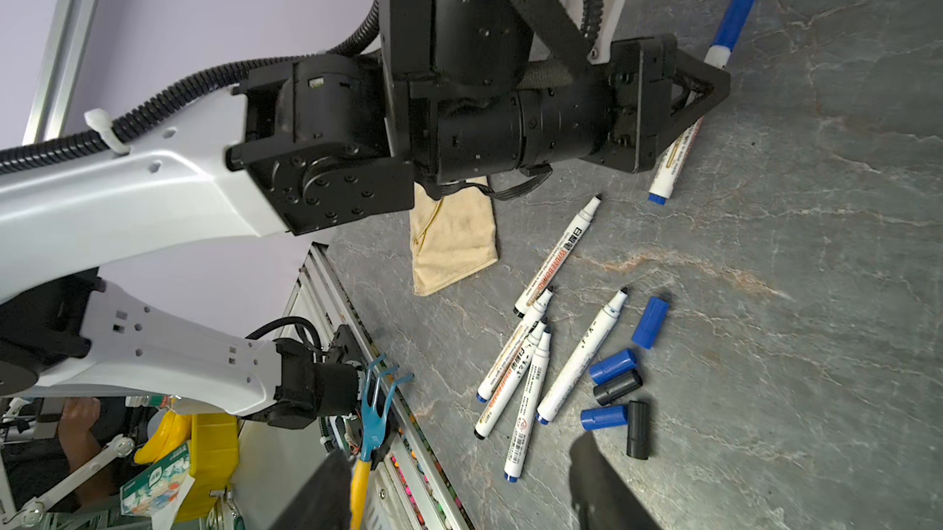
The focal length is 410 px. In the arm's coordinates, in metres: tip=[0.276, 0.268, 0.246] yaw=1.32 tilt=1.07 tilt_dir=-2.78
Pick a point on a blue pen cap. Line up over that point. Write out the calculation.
Blue pen cap: at (615, 365)
Spot straight below the gripper: (734, 421)
Gap right in the picture: about -0.066 m
Gap up in the picture: about 0.034 m
Picture right, in the arm's axes = (cos(yaw), sin(yaw)) = (cos(1.32), sin(1.32)) = (0.248, 0.969)
Picture up, in the arm's axes = (-sin(yaw), cos(yaw)) = (-0.969, 0.248)
Move = gap right * picture right + gap up * picture up = -0.066 * (0.248, 0.969) + 0.034 * (-0.969, 0.248) = (-0.049, -0.056) m
Target = tip + move = (0.276, 0.268) + (-0.049, -0.056) = (0.227, 0.212) m
Length of the move = sqrt((-0.049)^2 + (-0.056)^2) = 0.074 m
Lined up before moving (within 0.02 m)? 0.074 >= 0.02, so no
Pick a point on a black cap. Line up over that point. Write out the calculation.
Black cap: at (639, 410)
Spot straight below the gripper: (734, 421)
Gap right in the picture: about -0.054 m
Gap up in the picture: about 0.005 m
Picture right, in the arm's axes = (cos(yaw), sin(yaw)) = (cos(1.32), sin(1.32)) = (0.248, 0.969)
Picture up, in the arm's axes = (-sin(yaw), cos(yaw)) = (-0.969, 0.248)
Move = gap right * picture right + gap up * picture up = -0.054 * (0.248, 0.969) + 0.005 * (-0.969, 0.248) = (-0.018, -0.051) m
Target = tip + move = (0.276, 0.268) + (-0.018, -0.051) = (0.258, 0.217) m
Length of the move = sqrt((-0.018)^2 + (-0.051)^2) = 0.054 m
Lined up before moving (within 0.02 m)? 0.054 >= 0.02, so no
